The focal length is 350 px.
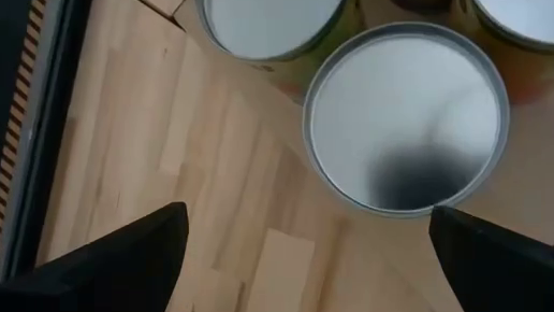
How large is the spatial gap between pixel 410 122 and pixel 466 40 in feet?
0.103

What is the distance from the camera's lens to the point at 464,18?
125mm

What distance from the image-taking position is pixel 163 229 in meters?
0.088

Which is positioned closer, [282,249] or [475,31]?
[475,31]

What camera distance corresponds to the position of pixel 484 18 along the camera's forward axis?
0.363 ft

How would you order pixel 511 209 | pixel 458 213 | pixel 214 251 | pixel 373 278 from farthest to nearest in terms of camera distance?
pixel 214 251 → pixel 373 278 → pixel 511 209 → pixel 458 213

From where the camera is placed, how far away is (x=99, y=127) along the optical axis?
0.341 meters

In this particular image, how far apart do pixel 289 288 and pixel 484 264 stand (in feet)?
0.654

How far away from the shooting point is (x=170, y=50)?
1.057 ft

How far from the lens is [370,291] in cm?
24.4

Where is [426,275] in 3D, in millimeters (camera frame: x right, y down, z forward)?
(88, 70, 199)

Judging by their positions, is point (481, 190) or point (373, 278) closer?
point (481, 190)

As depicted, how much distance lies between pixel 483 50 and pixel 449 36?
0.025 meters

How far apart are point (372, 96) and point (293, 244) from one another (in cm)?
17.3

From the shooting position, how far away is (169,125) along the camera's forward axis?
0.316 m

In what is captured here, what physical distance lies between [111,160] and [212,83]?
123mm

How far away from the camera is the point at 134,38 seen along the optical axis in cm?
33.7

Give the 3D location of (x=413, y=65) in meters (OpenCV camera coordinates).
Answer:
(0.046, -0.030, 0.116)

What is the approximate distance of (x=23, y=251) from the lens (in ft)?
1.128

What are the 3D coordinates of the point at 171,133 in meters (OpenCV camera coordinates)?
(-0.095, -0.020, 0.315)

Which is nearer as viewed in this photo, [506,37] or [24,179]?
[506,37]

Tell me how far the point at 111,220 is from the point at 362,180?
27.3cm

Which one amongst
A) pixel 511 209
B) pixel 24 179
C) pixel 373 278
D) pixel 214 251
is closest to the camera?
pixel 511 209
